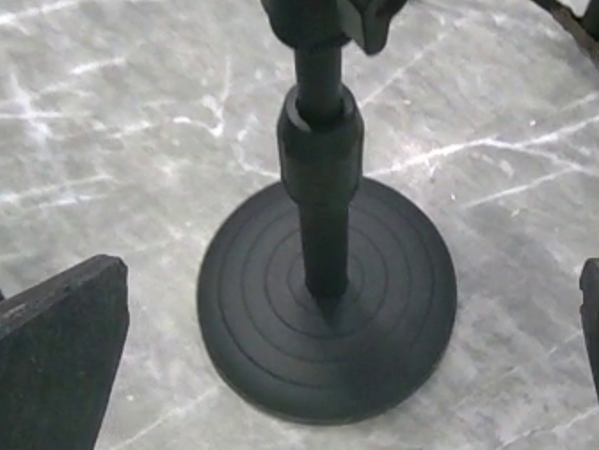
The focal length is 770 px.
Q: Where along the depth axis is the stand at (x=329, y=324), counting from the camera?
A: 31.9 centimeters.
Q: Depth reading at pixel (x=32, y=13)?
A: 41.2 centimeters.
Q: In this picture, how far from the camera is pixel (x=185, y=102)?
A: 38.3 centimeters.
